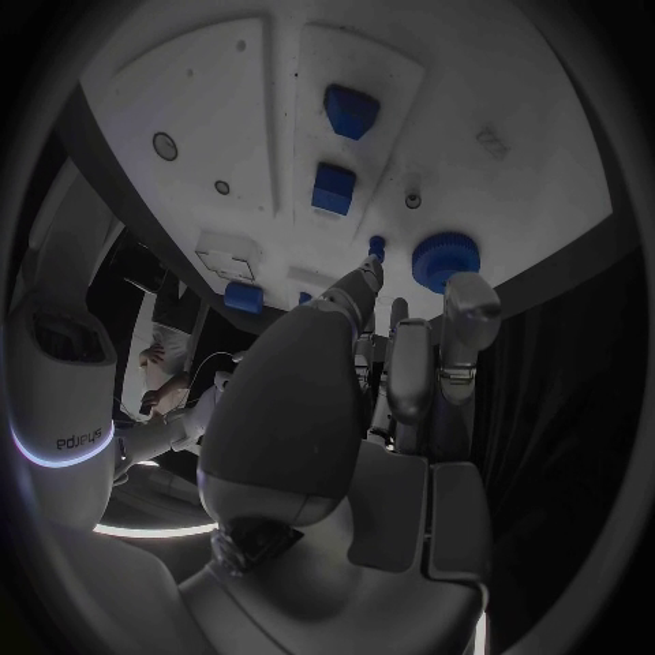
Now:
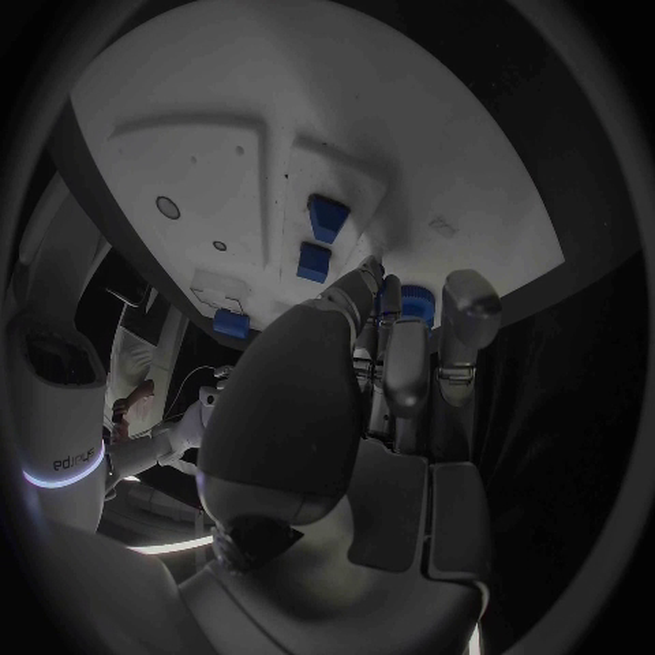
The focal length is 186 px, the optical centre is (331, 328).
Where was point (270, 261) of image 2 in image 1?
[282, 205]
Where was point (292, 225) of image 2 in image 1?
[305, 139]
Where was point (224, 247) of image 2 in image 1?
[227, 189]
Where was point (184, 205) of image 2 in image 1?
[182, 139]
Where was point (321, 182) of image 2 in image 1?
[341, 66]
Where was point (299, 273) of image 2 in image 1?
[315, 199]
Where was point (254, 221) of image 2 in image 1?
[259, 141]
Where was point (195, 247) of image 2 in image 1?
[197, 196]
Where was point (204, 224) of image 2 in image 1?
[203, 159]
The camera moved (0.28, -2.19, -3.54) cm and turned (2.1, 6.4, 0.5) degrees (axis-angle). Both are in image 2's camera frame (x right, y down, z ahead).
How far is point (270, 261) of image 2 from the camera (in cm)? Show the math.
Match in image 1: (282, 205)
Lens distortion: too large to triangulate
Estimated depth ~ 16.5 cm
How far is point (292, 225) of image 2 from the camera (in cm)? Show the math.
Match in image 1: (305, 139)
Lens distortion: too large to triangulate
Estimated depth ~ 11.3 cm
